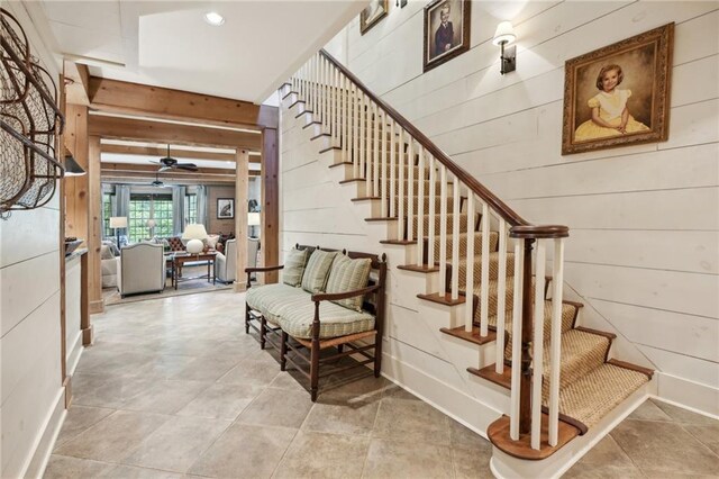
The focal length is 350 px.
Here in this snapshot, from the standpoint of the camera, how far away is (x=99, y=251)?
14.3ft

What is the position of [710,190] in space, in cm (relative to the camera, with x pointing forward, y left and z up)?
(201, -200, 28)

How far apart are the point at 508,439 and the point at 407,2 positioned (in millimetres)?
4288

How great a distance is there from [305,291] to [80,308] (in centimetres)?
213

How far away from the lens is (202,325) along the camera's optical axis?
393cm

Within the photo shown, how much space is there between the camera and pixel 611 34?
237 cm

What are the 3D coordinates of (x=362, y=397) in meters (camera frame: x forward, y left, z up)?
(2.38, -0.02, -1.06)

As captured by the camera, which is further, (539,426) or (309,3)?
(309,3)

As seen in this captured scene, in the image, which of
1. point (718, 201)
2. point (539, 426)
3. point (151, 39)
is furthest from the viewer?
point (151, 39)

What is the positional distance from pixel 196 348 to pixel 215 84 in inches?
107

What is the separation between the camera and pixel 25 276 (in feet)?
5.12

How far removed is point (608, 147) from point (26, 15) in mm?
3329

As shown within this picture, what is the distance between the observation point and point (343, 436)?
6.38 ft

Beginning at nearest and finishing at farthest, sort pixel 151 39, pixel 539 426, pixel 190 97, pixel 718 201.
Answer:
pixel 539 426 < pixel 718 201 < pixel 151 39 < pixel 190 97

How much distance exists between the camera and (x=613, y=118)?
7.74ft

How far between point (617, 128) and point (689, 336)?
136cm

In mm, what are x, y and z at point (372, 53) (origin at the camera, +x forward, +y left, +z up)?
(4496, -165, 2367)

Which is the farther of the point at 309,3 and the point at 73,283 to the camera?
the point at 73,283

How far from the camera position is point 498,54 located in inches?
120

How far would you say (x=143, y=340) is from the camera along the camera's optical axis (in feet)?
11.3

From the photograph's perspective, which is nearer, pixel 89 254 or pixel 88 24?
pixel 88 24

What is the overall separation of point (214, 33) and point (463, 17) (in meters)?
2.25

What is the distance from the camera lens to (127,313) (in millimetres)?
4434
